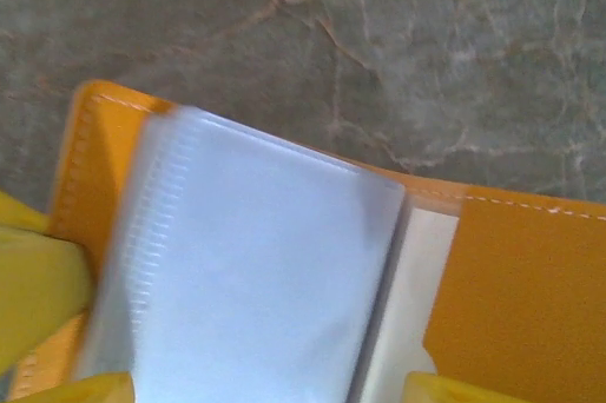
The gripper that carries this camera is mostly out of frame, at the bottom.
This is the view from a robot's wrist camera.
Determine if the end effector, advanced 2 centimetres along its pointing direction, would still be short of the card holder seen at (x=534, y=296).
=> No
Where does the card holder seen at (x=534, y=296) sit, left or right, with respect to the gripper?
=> Right, as far as I can tell.
